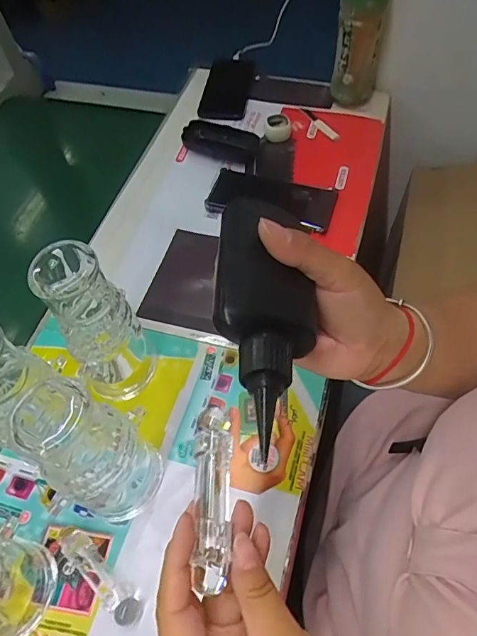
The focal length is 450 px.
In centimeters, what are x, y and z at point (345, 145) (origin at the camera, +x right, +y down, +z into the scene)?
(15.9, -25.5, 67.1)

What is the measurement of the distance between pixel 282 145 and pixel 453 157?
0.39 meters

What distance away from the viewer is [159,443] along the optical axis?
48.2 cm

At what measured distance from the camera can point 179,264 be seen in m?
0.60

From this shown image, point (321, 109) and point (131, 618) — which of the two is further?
point (321, 109)

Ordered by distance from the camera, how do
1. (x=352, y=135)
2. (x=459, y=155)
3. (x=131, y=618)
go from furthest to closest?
(x=459, y=155) > (x=352, y=135) > (x=131, y=618)

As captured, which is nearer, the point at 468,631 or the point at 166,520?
the point at 468,631

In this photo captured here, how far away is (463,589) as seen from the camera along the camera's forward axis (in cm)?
23.4

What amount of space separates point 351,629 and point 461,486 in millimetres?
221

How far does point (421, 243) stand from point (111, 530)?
728mm

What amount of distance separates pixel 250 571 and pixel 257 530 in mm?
22

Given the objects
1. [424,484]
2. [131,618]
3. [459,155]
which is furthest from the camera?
[459,155]

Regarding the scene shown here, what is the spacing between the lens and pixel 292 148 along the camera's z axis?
662 millimetres

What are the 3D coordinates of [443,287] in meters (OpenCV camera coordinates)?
(0.426, -0.062, 0.926)

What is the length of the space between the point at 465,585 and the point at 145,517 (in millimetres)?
275

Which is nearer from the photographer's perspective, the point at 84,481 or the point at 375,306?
the point at 375,306

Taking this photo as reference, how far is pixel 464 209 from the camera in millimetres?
797

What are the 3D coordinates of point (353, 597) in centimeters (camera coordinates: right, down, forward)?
(10.5, 25.5, 40.4)

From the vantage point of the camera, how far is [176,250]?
602 millimetres

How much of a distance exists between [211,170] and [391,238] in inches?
16.74

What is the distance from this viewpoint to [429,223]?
821 millimetres

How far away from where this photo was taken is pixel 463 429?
0.947 ft

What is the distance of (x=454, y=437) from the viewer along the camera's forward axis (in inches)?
11.45
